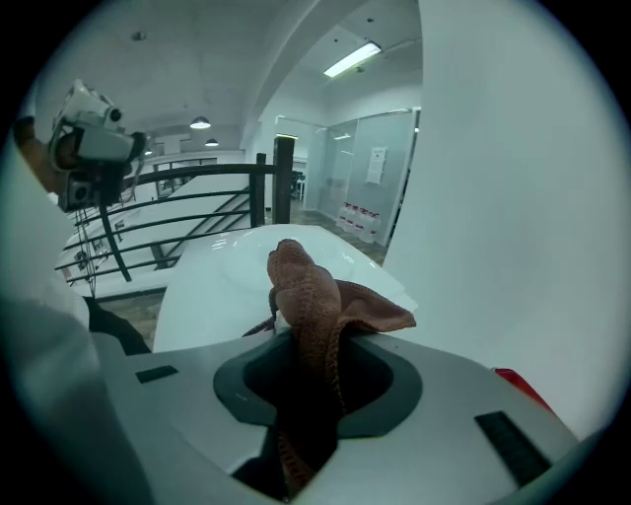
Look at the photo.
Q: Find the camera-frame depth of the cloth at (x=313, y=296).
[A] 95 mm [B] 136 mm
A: [A]
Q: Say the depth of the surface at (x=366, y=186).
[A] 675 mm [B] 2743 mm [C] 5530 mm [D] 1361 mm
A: [B]
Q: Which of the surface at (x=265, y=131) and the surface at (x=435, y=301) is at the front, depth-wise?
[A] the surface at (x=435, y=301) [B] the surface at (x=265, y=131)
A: [A]
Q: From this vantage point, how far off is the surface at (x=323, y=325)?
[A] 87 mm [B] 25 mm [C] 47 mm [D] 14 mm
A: [A]
